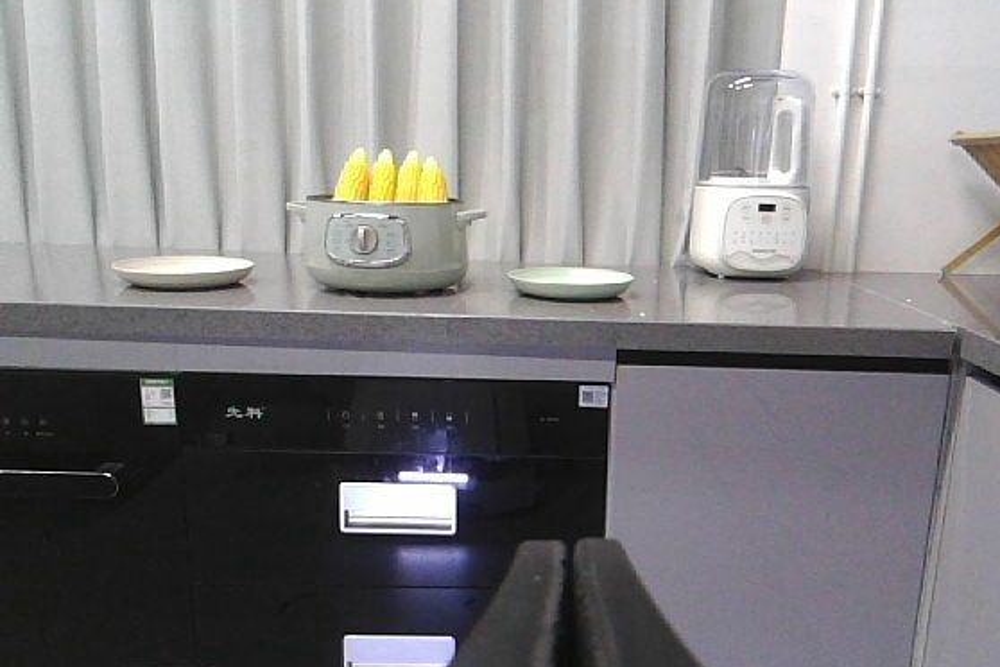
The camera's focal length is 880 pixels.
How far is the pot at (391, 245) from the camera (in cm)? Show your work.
Physical span ≈ 23.1 cm
Endpoints: (305, 242), (465, 248)
Apparent span = √((465 - 305)² + (248 - 242)²) = 160 px
Depth = focal length × physical span / apparent span = 880 × 23.1 / 160 = 127.0 cm
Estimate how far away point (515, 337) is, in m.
1.181
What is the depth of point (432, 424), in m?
1.224
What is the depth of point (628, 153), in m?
1.742
